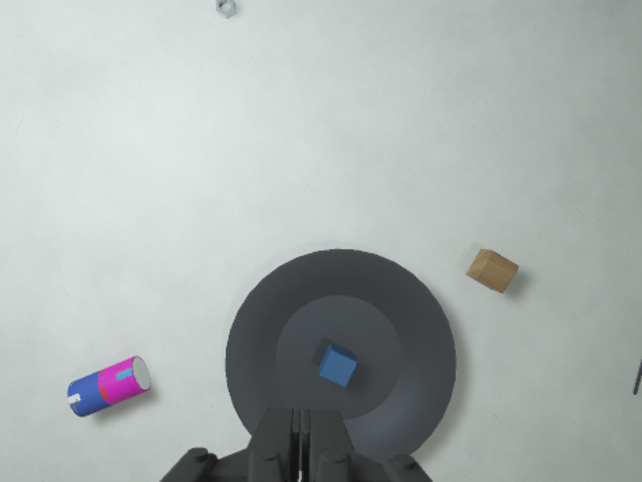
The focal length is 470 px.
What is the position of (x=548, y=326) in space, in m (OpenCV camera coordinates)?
(0.209, 0.078, 0.441)

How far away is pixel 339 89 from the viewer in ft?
1.404

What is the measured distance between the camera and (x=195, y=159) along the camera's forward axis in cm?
42.5

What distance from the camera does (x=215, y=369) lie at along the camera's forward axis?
0.431 m

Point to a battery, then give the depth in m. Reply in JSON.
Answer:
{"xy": [109, 387], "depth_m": 0.395}

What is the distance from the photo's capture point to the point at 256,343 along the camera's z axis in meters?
0.420

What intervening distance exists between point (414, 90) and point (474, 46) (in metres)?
0.066

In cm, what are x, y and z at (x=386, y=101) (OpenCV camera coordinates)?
(6.0, -12.6, 43.0)

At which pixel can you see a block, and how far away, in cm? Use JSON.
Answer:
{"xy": [338, 365], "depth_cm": 40.6}

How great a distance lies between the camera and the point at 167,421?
1.413 ft

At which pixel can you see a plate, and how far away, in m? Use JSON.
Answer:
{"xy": [357, 323], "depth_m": 0.431}

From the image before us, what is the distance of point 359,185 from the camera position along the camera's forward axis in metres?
0.431

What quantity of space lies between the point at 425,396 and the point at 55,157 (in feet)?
1.307

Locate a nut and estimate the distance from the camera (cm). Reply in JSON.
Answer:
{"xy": [221, 3], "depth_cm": 41.7}

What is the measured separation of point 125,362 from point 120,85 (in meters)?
0.249

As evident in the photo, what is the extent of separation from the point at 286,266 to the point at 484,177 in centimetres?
19.8

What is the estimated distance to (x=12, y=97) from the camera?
0.417 metres

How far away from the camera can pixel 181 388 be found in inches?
16.94
